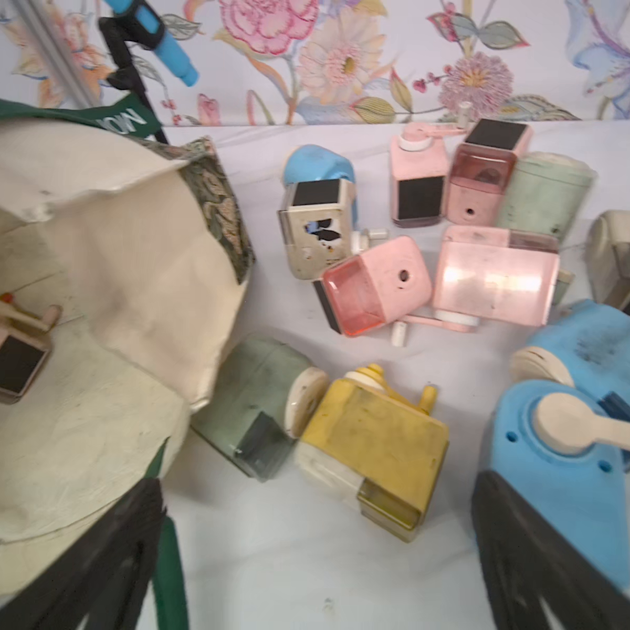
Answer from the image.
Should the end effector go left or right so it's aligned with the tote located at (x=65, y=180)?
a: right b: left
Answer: b: left
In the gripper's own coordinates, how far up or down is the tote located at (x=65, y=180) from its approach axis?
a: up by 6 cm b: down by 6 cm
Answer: a: up by 6 cm
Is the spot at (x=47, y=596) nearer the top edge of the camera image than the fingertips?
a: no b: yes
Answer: a: no
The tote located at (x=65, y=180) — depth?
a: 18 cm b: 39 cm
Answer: a: 18 cm
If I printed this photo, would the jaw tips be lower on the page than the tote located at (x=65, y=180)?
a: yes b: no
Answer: a: yes
